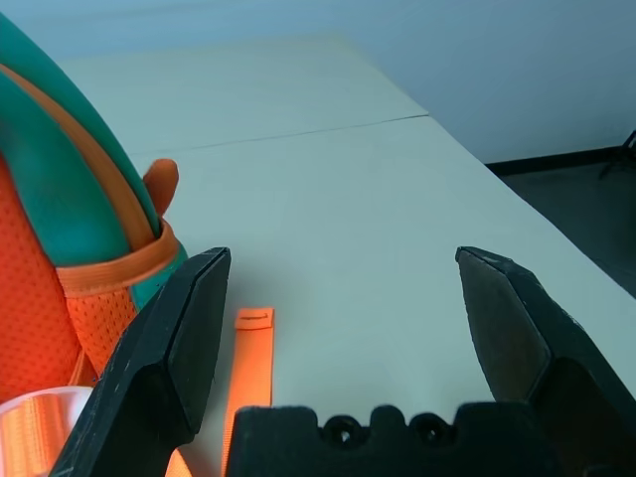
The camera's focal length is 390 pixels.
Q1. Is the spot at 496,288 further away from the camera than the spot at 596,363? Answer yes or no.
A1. Yes

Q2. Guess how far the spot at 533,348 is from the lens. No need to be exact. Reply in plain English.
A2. Close to 8 cm.

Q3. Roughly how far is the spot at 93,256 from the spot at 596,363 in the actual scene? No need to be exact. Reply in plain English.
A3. Close to 17 cm.

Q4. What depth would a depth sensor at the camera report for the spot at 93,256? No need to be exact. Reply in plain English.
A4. 16 cm.

